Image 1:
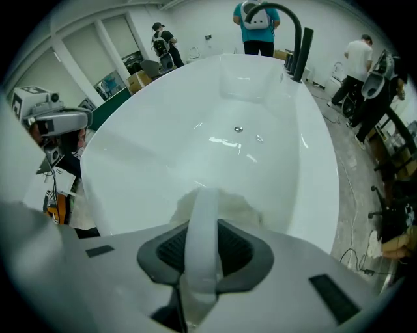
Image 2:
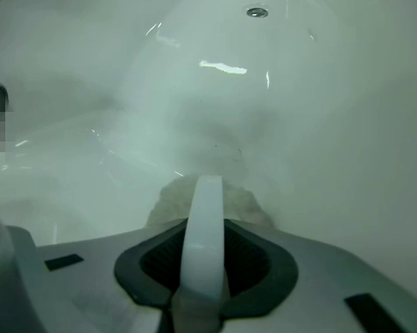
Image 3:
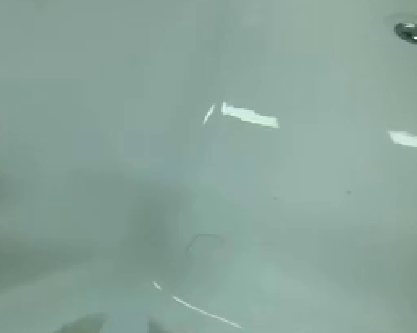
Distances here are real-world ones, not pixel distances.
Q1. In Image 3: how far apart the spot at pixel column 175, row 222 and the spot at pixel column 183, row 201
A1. The distance is about 30 mm.

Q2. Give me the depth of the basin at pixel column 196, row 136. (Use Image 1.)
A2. Around 730 mm.

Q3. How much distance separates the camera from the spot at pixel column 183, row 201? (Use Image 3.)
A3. Close to 304 mm.

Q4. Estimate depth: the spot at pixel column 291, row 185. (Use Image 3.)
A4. Looks like 306 mm.

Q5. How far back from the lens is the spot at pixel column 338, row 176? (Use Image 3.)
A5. Approximately 296 mm.

